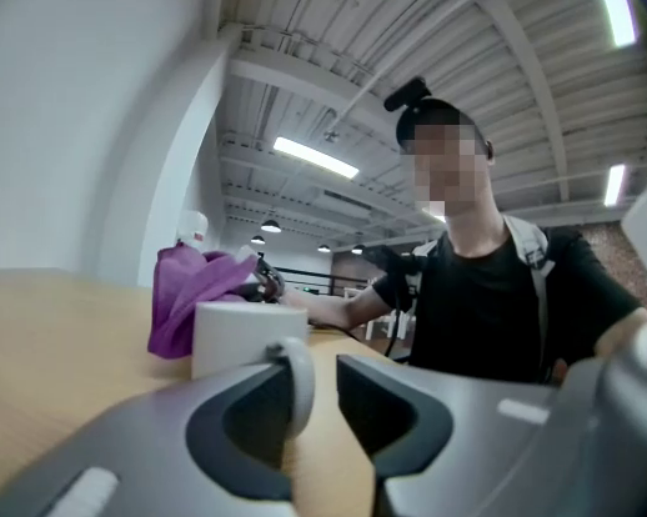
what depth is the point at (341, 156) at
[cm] 280.2 cm.
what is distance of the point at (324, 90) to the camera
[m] The camera is 1.386 m from the point at (324, 90).
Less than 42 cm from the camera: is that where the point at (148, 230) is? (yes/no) No
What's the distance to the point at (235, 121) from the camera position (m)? The camera is 2.089 m from the point at (235, 121).
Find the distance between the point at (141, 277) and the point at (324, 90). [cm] The distance is about 199.4 cm.
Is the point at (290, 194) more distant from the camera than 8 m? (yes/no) No
